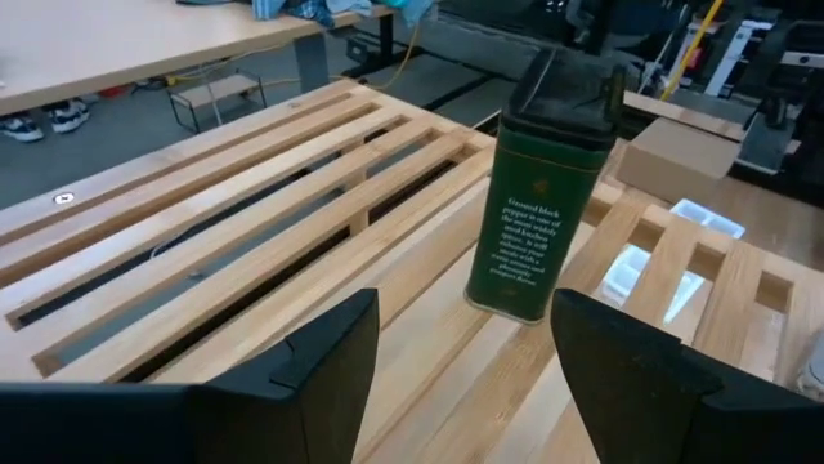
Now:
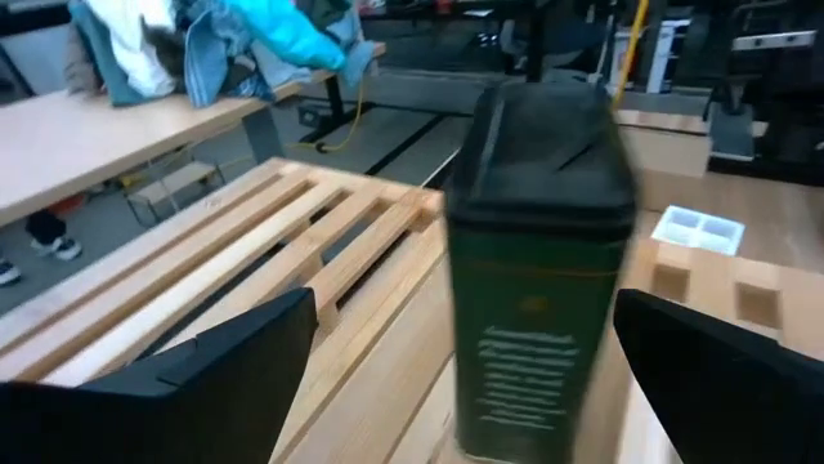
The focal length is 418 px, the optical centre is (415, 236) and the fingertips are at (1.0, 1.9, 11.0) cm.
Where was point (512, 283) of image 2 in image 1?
[531, 170]
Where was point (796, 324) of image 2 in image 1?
[729, 277]
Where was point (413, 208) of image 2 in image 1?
[460, 141]
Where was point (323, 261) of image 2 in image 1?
[368, 174]
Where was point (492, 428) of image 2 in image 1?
[495, 280]
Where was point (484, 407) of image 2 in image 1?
[494, 262]
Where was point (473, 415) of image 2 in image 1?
[485, 268]
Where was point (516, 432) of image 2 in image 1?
[510, 284]
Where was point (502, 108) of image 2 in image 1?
[549, 65]
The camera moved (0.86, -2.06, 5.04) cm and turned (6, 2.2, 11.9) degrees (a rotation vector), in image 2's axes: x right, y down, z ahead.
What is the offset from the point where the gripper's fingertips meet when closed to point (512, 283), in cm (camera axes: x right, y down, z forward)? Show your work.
In image 1: (531, 170)
Lens distortion: small
Corrected for the turn = (531, 170) rotated by (-6, -2.2, -11.9) degrees = (501, 194)
Shift in y = 194 − 283 = -89 px
Pixels from centre = 194 − 236 = -42 px
Depth = (focal length × move down − pixels from centre × move ahead) ÷ shift = (418 × (-2.06) − (-42) × 5.04) ÷ (-89) = (-861.08 − (-211.68)) ÷ (-89) = -649.4 ÷ (-89) = 7.3 cm
Right of the camera = (x − centre x) × depth ÷ focal length = (512 − 415) × 7.3 ÷ 418 = 1.7 cm
Down from the camera = (y − centre y) × depth ÷ focal length = (283 − 236) × 7.3 ÷ 418 = 0.8 cm
From the fingertips = (right, down, depth) − fingertips = (1.7, 0.8, 7.3) − (1.0, 1.9, 11.0) = (0.7, -1.1, -3.7) cm
Is that point where the fingertips would close? no
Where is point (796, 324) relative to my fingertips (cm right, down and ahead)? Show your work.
In image 1: (729, 277)
Lens distortion: small
Corrected for the turn = (729, 277) rotated by (-6, -2.2, -11.9) degrees = (713, 257)
Shift in x = 713 − 796 = -83 px
Pixels from centre = 713 − 415 = 298 px
Depth = (focal length × move right − pixels from centre × move ahead) ÷ shift = (418 × 0.86 − 298 × 5.04) ÷ (-83) = (359.48 − 1501.92) ÷ (-83) = -1142.44 ÷ (-83) = 13.8 cm
Right of the camera = (x − centre x) × depth ÷ focal length = (796 − 415) × 13.8 ÷ 418 = 12.6 cm
Down from the camera = (y − centre y) × depth ÷ focal length = (324 − 236) × 13.8 ÷ 418 = 2.9 cm
From the fingertips = (right, down, depth) − fingertips = (12.6, 2.9, 13.8) − (1.0, 1.9, 11.0) = (11.6, 1.0, 2.8) cm
Is that point where the fingertips would close? no
